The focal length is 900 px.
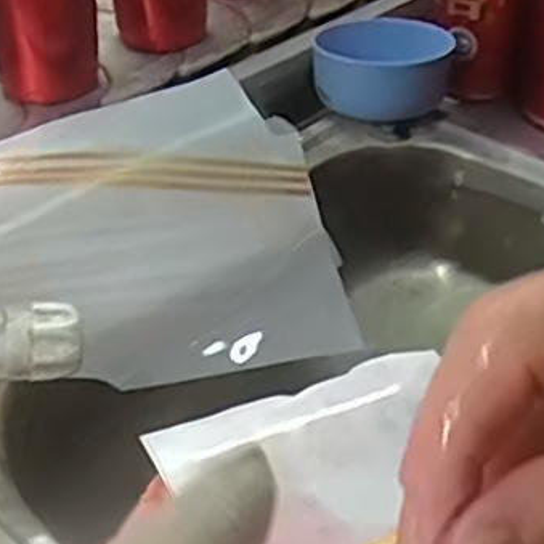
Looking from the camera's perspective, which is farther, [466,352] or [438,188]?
[438,188]

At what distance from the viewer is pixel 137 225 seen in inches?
23.05

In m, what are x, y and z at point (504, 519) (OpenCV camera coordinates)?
(0.040, 0.042, 0.159)

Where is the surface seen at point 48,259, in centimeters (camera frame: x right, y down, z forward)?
(-13.7, -0.8, 54.9)

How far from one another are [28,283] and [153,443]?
0.141m

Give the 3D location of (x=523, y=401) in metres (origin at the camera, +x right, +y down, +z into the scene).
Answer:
(0.043, 0.022, 0.156)

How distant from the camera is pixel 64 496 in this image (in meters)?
0.605

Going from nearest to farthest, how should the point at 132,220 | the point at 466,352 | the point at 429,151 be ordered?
1. the point at 466,352
2. the point at 132,220
3. the point at 429,151

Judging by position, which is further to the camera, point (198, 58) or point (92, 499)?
point (198, 58)

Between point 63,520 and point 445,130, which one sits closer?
point 63,520

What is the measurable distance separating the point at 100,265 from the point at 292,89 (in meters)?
0.229

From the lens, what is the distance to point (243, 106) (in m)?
0.661

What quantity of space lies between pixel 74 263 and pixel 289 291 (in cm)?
15.1

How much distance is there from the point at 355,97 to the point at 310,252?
13.5cm

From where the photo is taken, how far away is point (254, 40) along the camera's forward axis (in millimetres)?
730

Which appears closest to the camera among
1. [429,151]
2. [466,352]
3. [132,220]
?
[466,352]

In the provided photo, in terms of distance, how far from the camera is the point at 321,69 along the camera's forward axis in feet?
2.234

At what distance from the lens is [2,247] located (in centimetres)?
53.5

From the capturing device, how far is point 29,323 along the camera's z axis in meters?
0.447

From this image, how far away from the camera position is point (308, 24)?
747mm

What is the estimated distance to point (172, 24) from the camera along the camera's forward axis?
0.706m

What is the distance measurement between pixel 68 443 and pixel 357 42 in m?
0.361

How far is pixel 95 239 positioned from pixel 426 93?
0.282m
